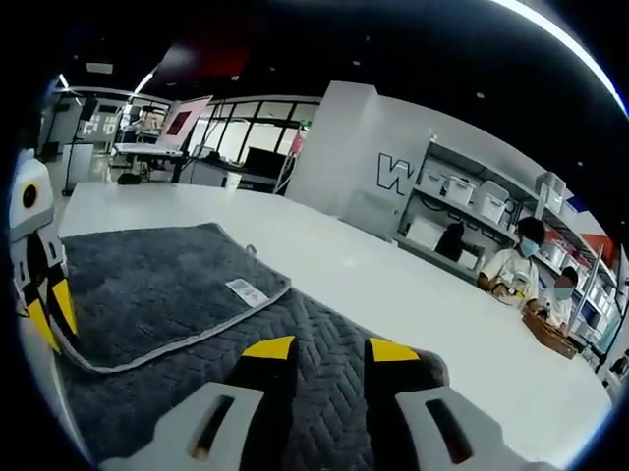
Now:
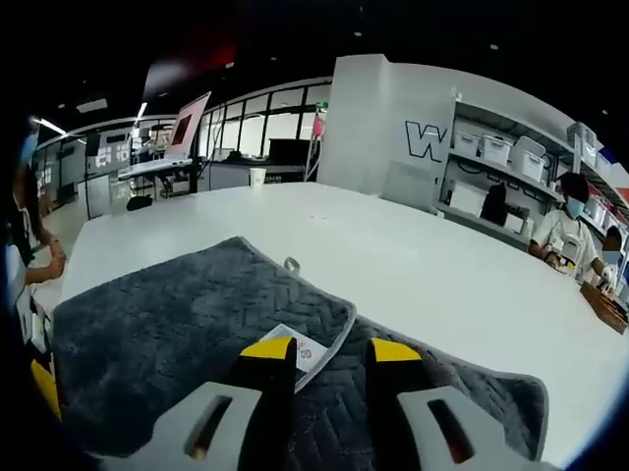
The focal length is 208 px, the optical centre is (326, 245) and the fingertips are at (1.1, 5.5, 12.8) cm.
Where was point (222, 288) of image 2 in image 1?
[199, 252]
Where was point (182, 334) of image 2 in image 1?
[169, 271]
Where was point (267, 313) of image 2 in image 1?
[230, 270]
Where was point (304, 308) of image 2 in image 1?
[255, 273]
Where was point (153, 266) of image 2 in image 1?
[147, 229]
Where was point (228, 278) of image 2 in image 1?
[204, 247]
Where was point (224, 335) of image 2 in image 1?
[200, 275]
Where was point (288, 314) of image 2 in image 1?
[244, 274]
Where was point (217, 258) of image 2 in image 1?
[197, 234]
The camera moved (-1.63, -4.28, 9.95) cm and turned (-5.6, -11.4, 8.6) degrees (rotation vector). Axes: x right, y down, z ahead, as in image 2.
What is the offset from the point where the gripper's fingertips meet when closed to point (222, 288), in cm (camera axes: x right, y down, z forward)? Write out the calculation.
In image 1: (199, 252)
Lens distortion: significant, but it mostly cancels in the depth
Corrected for the turn = (199, 252) rotated by (5.6, 11.4, -8.6) degrees = (251, 246)
Shift in y = 246 - 288 = -42 px
Pixels from centre = 246 - 245 = 1 px
Depth = (focal length * move down - pixels from centre * move ahead) / shift = (208 * (-4.28) - 1 * 9.95) / (-42) = (-890.24 - 9.95) / (-42) = -900.19 / (-42) = 21.4 cm
Right of the camera ≈ -12.0 cm
Down from the camera ≈ 5.0 cm
Offset = (right, down, depth) - fingertips = (-12.0, 5.0, 21.4) - (1.1, 5.5, 12.8) = (-13.1, -0.5, 8.6) cm
Would the fingertips close on that exact spot? no
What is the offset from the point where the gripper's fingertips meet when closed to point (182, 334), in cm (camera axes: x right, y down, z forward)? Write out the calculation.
In image 1: (169, 271)
Lens distortion: too large to triangulate
Estimated depth ≈ 13.9 cm
Right of the camera ≈ -12.8 cm
Down from the camera ≈ 7.9 cm
Offset = (right, down, depth) - fingertips = (-12.8, 7.9, 13.9) - (1.1, 5.5, 12.8) = (-13.9, 2.4, 1.1) cm
Would the fingertips close on that exact spot? no
